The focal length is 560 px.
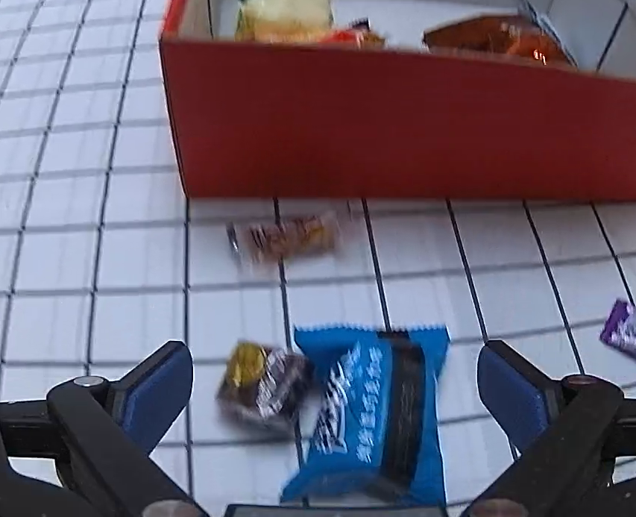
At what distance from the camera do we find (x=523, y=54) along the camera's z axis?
0.300 metres

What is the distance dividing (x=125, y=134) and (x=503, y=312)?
0.240 metres

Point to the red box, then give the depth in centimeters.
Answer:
(432, 136), 25.6 centimeters

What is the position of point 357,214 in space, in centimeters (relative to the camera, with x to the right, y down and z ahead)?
(2.1, -2.4, 30.0)

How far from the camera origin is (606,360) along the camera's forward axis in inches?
10.29

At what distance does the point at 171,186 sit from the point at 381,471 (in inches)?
7.46

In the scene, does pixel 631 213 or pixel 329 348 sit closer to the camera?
pixel 329 348

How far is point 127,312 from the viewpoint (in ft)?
0.858

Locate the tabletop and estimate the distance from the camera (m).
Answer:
(42,92), 0.338 m

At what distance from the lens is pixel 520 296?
0.279m

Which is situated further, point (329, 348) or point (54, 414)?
point (329, 348)

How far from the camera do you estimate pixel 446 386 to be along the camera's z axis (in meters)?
0.252

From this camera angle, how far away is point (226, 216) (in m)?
0.294

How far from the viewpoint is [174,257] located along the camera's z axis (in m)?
0.279

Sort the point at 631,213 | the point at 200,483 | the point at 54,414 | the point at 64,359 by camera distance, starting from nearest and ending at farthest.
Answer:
1. the point at 54,414
2. the point at 200,483
3. the point at 64,359
4. the point at 631,213

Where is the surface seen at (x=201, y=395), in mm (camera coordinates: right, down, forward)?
(-52, 62, 243)

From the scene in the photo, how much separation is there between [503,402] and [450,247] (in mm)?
180

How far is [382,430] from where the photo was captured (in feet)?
0.668

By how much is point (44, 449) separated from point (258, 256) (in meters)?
0.198
